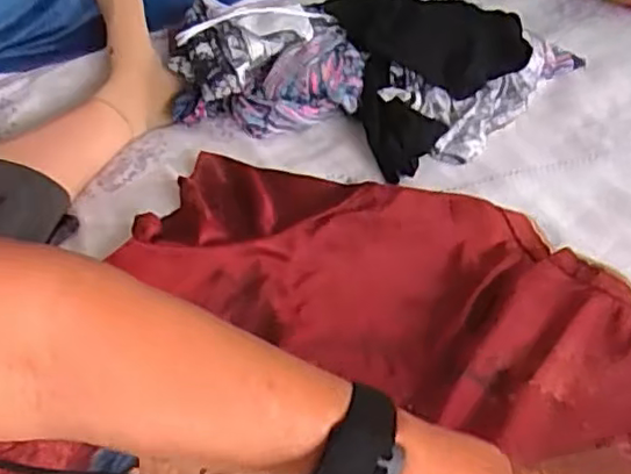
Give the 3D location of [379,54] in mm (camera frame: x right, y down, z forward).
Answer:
(72, -206, 797)

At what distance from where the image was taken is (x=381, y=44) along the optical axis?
0.803m

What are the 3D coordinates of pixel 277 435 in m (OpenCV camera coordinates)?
(-0.017, 0.086, 0.313)

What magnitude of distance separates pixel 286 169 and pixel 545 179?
26.9 centimetres

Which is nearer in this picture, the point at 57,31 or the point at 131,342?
the point at 131,342

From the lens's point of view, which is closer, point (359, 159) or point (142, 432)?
point (142, 432)

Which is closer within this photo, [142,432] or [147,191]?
[142,432]

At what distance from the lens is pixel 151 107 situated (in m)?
0.846

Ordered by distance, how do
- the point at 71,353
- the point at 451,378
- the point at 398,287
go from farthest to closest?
1. the point at 398,287
2. the point at 451,378
3. the point at 71,353

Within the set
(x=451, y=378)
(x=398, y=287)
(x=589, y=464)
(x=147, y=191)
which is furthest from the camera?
(x=147, y=191)

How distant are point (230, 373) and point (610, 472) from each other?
18.9 centimetres

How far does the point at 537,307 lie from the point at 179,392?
1.161 feet

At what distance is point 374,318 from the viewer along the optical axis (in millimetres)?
619

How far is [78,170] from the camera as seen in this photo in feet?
2.474

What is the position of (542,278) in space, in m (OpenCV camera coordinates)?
(0.188, 0.034, 0.591)

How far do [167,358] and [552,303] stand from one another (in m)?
0.369

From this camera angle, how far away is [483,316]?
568 millimetres

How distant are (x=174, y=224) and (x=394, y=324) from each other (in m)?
0.236

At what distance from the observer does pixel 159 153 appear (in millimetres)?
799

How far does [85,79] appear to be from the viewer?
2.919 ft

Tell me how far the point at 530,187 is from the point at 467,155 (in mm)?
82

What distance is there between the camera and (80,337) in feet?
0.981

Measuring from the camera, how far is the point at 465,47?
0.806 meters
